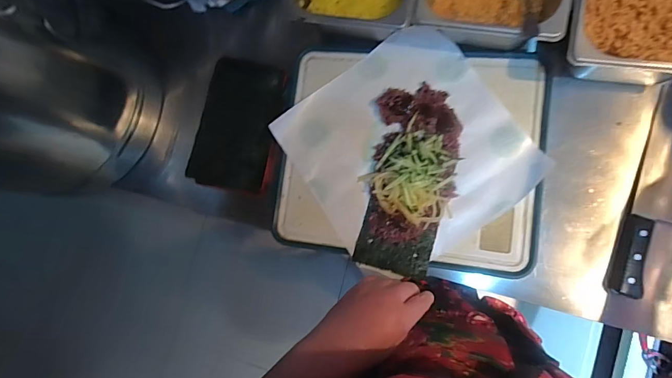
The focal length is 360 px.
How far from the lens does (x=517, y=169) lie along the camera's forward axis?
476 millimetres

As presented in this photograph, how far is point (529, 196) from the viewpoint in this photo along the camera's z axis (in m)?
0.468

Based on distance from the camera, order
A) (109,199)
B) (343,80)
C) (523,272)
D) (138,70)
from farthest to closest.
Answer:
(109,199), (138,70), (343,80), (523,272)

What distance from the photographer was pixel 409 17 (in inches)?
17.93

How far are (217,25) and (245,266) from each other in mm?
1052

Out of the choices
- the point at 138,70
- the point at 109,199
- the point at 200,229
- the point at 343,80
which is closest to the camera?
the point at 343,80

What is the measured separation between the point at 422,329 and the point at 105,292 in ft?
3.808

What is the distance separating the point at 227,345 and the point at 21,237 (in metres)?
0.825

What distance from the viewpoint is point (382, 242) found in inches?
19.90

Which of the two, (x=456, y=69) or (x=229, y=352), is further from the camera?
(x=229, y=352)

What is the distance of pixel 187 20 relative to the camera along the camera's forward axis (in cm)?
64.1

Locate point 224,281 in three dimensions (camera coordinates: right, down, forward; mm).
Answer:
(-449, 375, 1477)

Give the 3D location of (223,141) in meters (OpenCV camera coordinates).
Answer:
(-0.169, -0.072, 0.557)

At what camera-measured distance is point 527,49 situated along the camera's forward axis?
491mm

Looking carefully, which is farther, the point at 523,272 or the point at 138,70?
the point at 138,70

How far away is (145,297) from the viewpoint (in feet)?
4.417

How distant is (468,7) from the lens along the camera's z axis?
0.505 m

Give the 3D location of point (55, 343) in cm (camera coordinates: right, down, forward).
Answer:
(-90.7, 49.9, 119.4)

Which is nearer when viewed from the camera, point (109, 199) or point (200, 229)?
point (109, 199)

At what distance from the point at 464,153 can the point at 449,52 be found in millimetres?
144

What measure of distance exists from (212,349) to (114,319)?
0.368m

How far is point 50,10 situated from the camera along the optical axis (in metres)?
0.448

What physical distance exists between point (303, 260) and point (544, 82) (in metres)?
1.172
